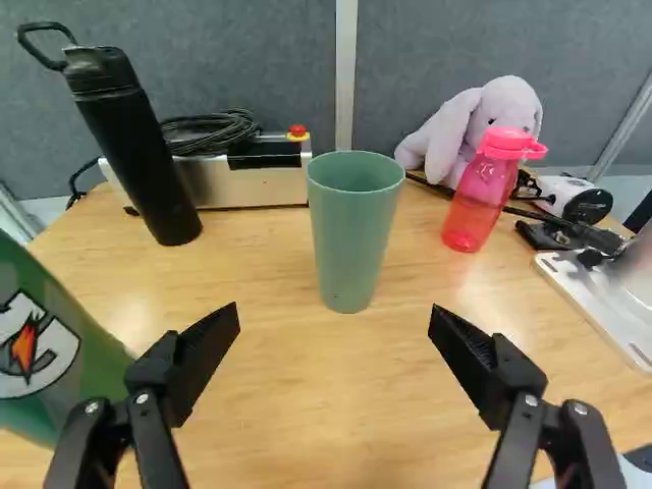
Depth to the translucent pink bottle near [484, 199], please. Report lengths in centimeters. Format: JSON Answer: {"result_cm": 32.8}
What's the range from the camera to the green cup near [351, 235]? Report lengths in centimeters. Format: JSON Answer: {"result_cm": 21.4}
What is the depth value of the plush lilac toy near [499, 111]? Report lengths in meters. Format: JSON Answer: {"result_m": 0.390}
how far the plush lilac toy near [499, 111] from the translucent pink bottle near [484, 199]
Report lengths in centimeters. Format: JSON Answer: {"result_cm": 18.2}
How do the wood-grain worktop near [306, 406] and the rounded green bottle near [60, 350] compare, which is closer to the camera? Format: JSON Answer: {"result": "rounded green bottle"}
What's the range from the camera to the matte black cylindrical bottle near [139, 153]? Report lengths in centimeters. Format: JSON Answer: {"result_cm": 30.5}
